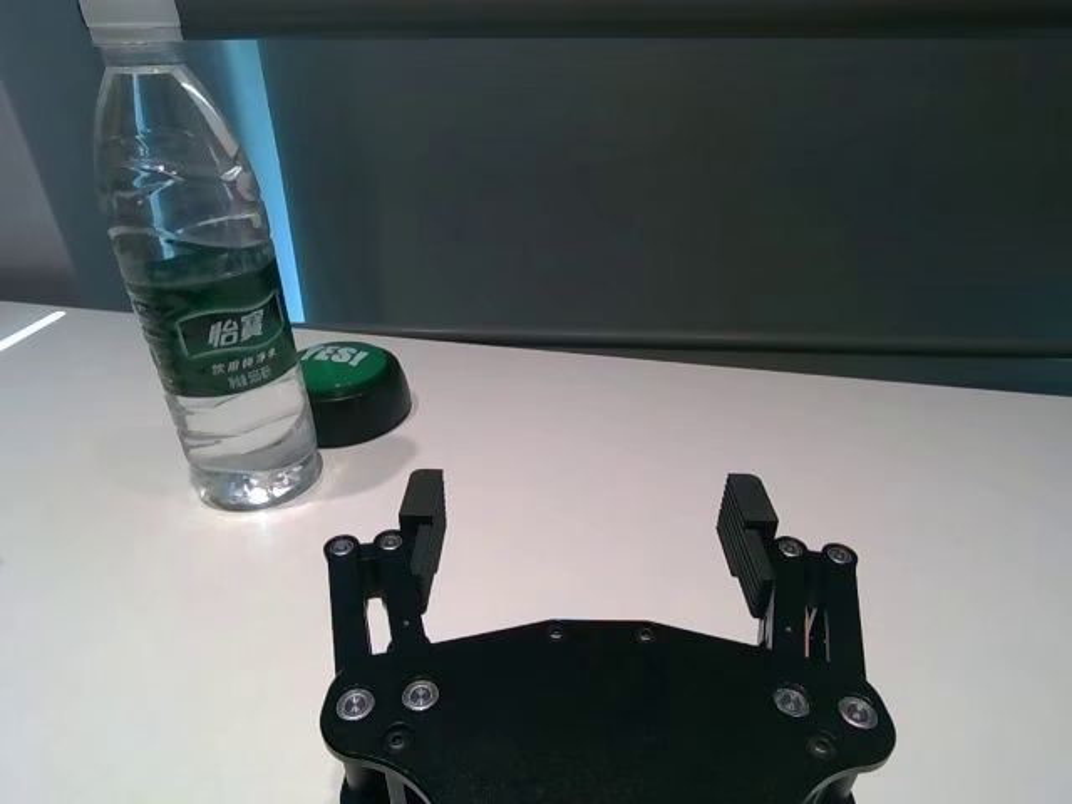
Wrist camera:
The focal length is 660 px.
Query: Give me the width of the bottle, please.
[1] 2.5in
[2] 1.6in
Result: [1]
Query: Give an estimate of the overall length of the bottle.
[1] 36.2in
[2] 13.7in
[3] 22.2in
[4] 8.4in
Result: [4]
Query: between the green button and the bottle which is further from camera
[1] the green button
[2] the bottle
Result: [1]
